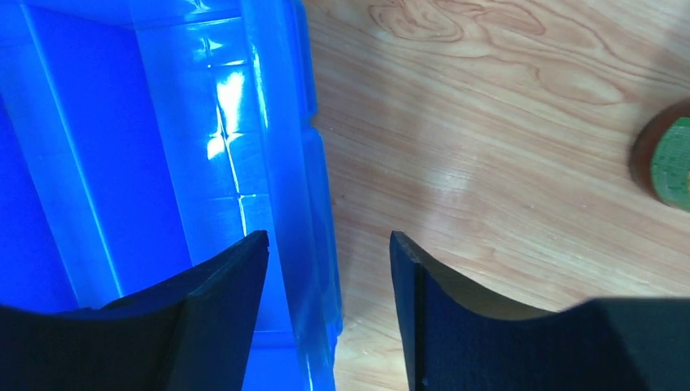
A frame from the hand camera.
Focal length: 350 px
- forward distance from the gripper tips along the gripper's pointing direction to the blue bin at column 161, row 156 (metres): 0.054
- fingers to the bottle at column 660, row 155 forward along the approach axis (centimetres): 3.4
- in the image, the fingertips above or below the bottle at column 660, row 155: below
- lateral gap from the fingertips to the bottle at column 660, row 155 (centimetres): 15.0 to the right
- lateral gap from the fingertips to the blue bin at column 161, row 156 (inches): 3.6 to the left
